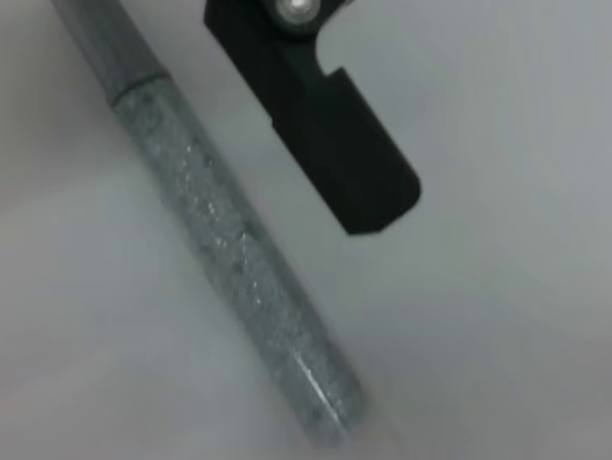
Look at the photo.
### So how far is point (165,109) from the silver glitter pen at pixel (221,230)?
The distance is about 2.7 cm.

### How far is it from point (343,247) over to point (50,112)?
Around 6.8 cm, point to point.

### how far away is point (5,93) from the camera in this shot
Point (5,93) sits about 21.1 cm away.

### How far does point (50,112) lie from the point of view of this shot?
About 21.0 cm.

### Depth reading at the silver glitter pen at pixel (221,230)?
Estimated at 19.3 cm.

